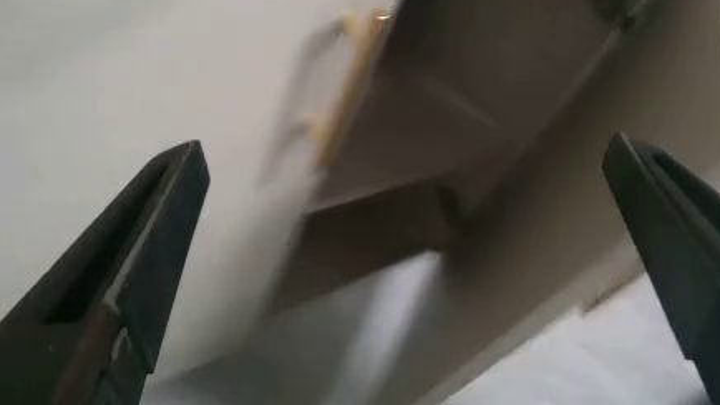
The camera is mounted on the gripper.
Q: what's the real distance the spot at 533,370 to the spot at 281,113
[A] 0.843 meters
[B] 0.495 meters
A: A
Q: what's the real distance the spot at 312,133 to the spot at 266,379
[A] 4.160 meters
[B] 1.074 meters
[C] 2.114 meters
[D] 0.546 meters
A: D
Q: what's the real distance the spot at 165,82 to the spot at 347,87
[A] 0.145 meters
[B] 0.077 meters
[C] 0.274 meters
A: A
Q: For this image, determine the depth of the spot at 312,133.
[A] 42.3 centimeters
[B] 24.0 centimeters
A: A
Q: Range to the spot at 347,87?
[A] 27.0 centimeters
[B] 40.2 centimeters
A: B
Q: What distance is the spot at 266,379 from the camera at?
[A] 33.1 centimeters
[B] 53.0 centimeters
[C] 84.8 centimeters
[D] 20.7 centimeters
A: C
